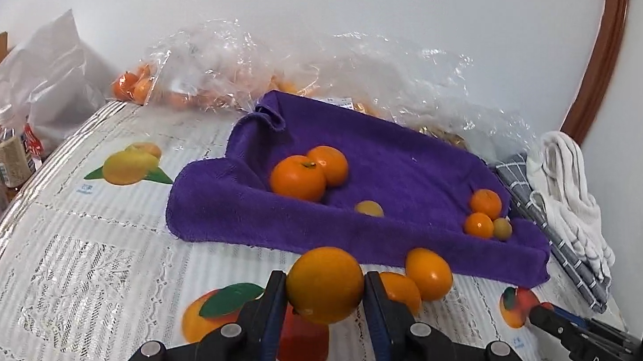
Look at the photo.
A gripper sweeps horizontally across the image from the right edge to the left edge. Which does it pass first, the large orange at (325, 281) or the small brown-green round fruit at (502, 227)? the small brown-green round fruit
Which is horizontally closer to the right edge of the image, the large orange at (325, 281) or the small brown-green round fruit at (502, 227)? the small brown-green round fruit
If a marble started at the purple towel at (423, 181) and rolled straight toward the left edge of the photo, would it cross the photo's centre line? yes
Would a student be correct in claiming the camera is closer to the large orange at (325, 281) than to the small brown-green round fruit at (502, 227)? yes
